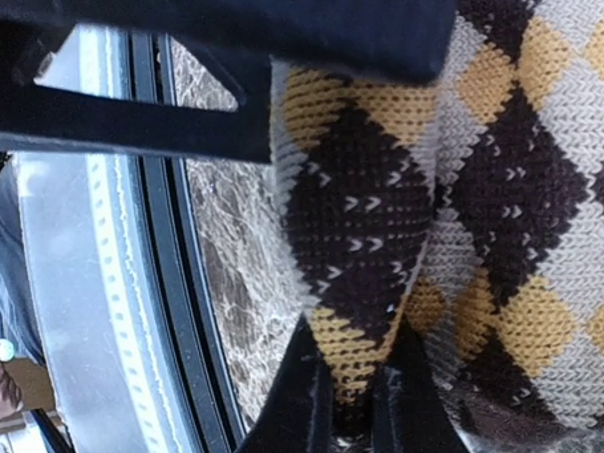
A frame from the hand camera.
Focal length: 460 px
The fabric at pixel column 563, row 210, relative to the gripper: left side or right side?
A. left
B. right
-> B. right
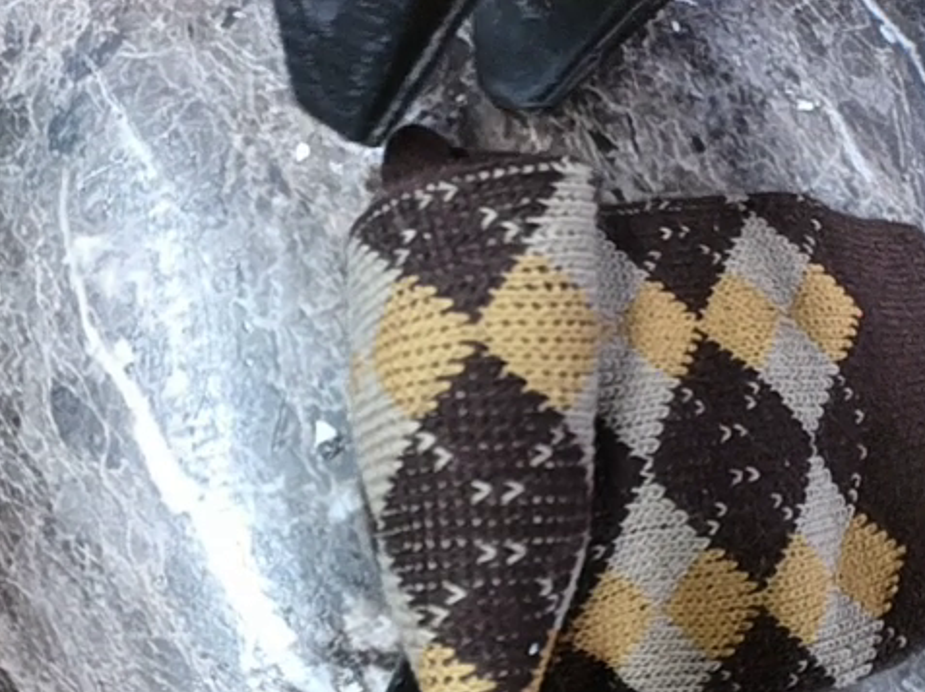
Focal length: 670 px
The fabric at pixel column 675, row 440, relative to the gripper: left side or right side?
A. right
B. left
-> A. right
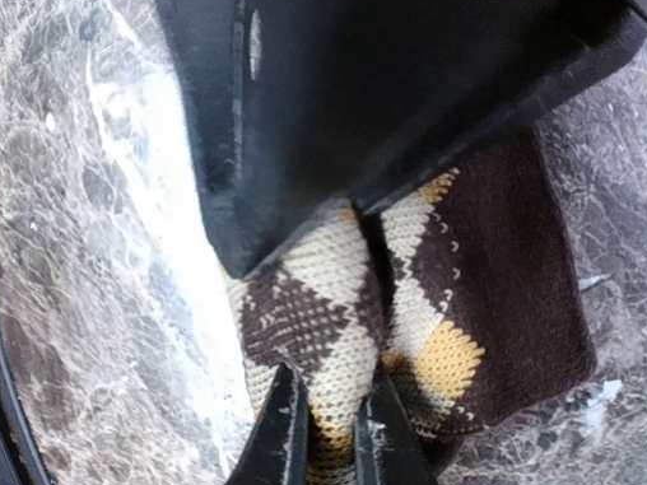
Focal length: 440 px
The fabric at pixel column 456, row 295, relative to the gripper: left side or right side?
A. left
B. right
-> B. right
